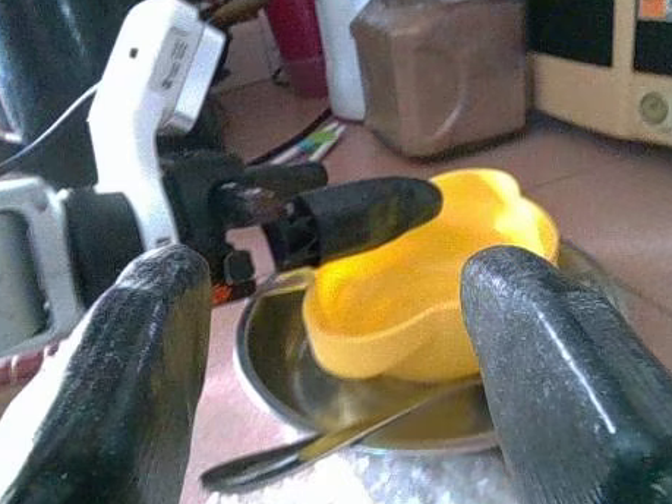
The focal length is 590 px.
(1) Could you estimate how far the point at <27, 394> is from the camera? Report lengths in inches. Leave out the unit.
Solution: 2.5
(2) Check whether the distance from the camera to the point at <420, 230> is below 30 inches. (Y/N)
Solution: Y
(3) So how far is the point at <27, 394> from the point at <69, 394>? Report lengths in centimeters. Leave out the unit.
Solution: 0.6
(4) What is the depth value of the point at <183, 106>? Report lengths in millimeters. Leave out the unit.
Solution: 218
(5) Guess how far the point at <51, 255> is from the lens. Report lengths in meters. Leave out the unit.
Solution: 0.192
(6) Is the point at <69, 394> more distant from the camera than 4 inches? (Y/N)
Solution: N
